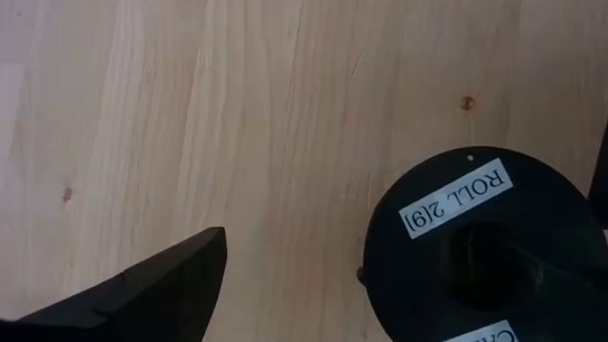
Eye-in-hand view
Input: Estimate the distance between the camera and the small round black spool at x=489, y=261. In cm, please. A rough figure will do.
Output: 10 centimeters
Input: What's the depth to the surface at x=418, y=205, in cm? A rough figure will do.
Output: 10 centimeters
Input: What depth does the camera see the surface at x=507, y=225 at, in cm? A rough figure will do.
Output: 10 centimeters
